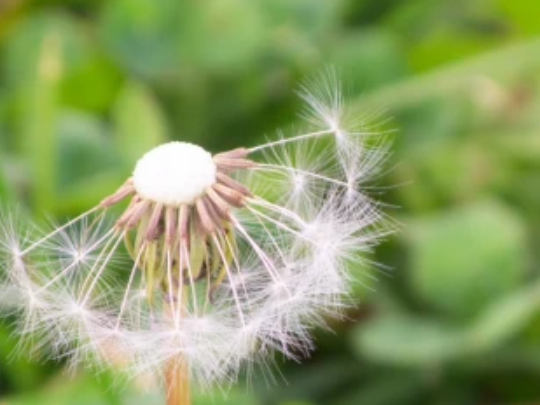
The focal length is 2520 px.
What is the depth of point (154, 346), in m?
0.250
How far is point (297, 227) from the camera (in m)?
0.265
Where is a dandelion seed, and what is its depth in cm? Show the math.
Location: (200, 253)
Opposite edges: (18, 316), (367, 194)
Span in the image = √((367 − 18)² + (316 − 194)²) = 370 px
Actual span ≈ 3.8 cm
Distance from the camera = focal length × actual span ÷ span in the image = 2520 × 3.8 ÷ 370 = 25.9 cm
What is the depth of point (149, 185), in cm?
24.0
